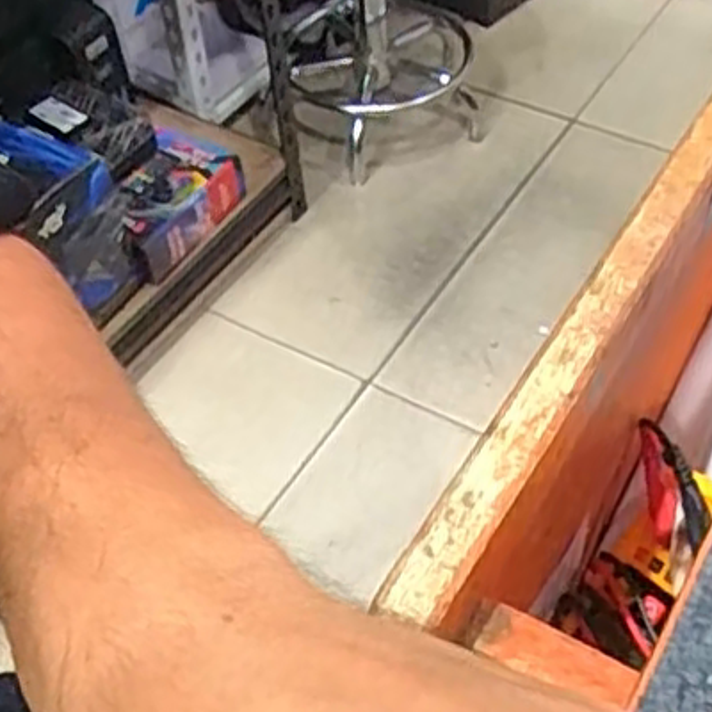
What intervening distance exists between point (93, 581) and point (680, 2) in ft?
6.584

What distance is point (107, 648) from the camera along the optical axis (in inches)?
6.63

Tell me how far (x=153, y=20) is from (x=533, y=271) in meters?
0.710

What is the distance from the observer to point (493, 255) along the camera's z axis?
1.446m

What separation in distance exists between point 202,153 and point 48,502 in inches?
46.90

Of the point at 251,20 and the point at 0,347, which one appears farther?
the point at 251,20

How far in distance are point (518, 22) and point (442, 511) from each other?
66.60 inches

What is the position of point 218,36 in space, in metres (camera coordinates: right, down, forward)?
(-0.227, -0.532, 1.695)

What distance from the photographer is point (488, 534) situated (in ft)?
0.847

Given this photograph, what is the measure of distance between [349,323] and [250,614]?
3.971 ft

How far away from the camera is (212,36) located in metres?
1.695

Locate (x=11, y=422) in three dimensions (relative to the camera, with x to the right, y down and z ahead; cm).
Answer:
(-8.0, 1.5, 24.3)

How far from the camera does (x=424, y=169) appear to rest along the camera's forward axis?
1.591 metres

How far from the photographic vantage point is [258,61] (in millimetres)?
1636

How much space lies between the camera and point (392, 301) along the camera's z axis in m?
1.401

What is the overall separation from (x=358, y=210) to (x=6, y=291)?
1223mm

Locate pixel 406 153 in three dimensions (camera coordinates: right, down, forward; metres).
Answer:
(0.083, -0.325, 1.623)

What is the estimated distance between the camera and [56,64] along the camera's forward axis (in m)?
1.439

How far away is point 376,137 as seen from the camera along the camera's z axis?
1.673 m

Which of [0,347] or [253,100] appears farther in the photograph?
[253,100]
